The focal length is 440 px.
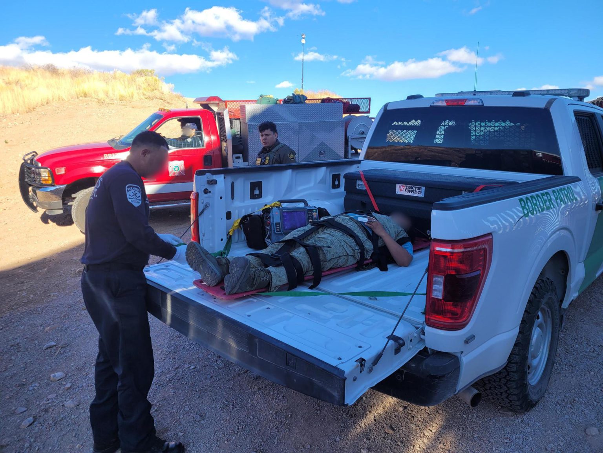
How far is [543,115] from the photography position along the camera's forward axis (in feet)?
11.5

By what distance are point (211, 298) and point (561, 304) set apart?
2.65 m

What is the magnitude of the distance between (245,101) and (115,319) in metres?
9.67

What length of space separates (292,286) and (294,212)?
38.9 inches

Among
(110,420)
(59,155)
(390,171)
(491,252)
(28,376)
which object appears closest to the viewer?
(491,252)

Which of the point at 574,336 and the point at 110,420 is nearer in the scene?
the point at 110,420

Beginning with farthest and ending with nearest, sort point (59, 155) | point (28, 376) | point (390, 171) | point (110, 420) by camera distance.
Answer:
point (59, 155), point (390, 171), point (28, 376), point (110, 420)

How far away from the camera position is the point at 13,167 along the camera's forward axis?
1362 centimetres

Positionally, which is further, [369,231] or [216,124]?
[216,124]

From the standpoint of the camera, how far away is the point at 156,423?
300 cm

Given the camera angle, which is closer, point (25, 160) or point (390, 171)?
point (390, 171)

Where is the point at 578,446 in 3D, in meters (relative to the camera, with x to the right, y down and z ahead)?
(1.72, 1.36, 2.73)

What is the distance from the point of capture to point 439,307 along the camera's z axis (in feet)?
7.22

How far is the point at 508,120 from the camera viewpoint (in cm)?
368

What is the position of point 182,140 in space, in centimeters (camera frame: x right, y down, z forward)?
(-227, -164, 841)

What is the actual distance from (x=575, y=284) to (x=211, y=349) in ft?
9.34

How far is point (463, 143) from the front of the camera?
3.96 m

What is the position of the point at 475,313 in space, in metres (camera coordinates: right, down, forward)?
(0.87, 0.44, 2.20)

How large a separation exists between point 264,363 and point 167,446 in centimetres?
97

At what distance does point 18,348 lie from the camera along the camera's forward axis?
400 centimetres

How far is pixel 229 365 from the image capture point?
146 inches

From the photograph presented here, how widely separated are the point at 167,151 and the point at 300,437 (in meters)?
1.99

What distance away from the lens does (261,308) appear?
273 centimetres
